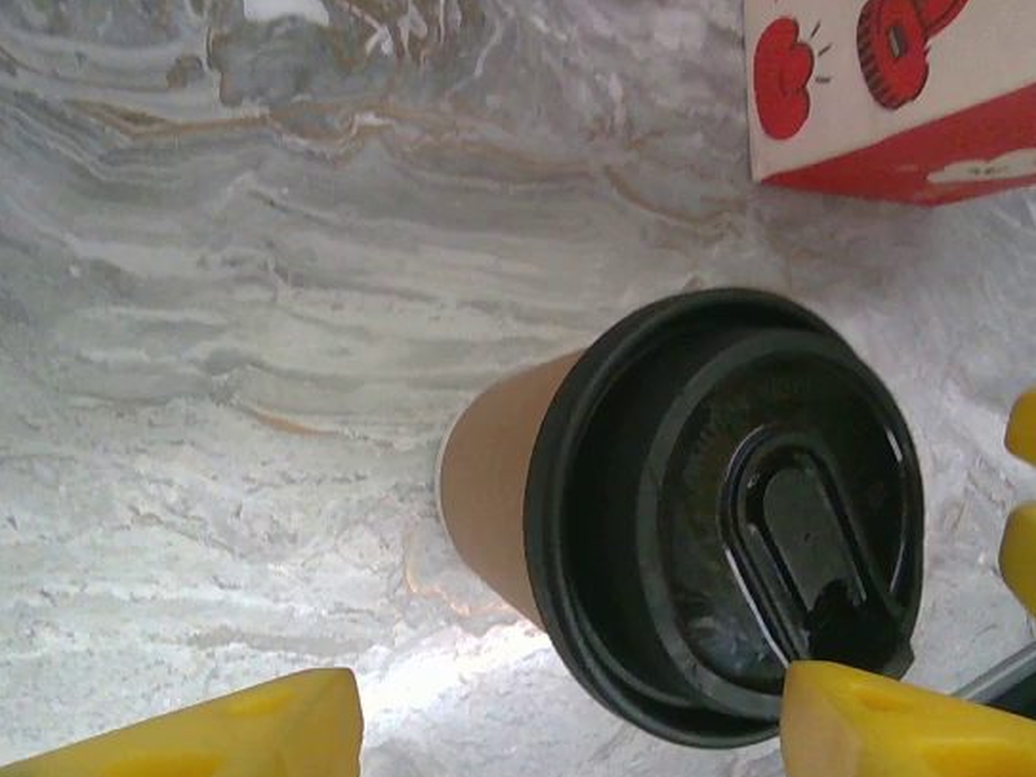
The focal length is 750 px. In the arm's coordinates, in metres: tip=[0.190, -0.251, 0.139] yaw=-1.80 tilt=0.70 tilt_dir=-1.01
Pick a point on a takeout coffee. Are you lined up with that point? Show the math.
Takeout coffee: pixel (720, 510)
Going straight down, the gripper lands at: (330, 567)
Offset right in the image ≈ 0.041 m
Offset up in the image ≈ 0.022 m
Image right, in the arm's axes = (cos(yaw), sin(yaw)) = (cos(-1.80), sin(-1.80)) = (-0.227, -0.974)
Image up, in the arm's axes = (-sin(yaw), cos(yaw)) = (0.974, -0.227)
Move = offset right × image right + offset up × image up = 0.041 × (-0.227, -0.974) + 0.022 × (0.974, -0.227) = (0.012, -0.045) m
New position = tip + move = (0.190, -0.251) + (0.012, -0.045) = (0.202, -0.296) m
Length of the move = √(0.012² + (-0.045)²) = 0.047 m
Lined up (within 0.02 m)? 0.047 ≥ 0.02, so no
